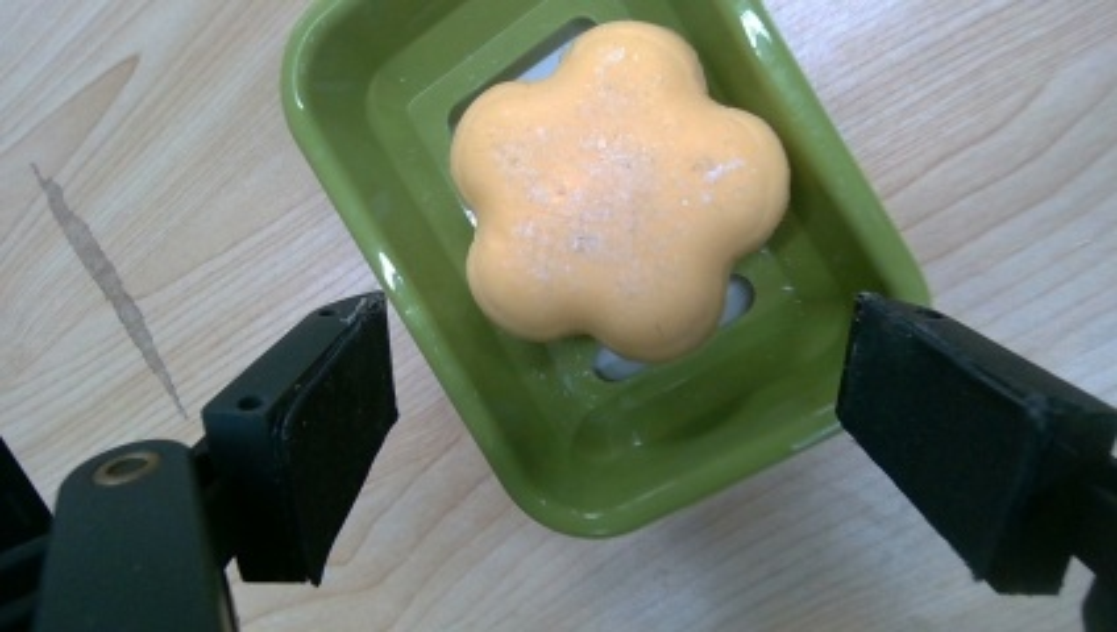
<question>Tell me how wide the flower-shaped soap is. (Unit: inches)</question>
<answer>Roughly 2.3 inches</answer>
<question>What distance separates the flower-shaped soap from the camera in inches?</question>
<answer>Roughly 4.1 inches</answer>
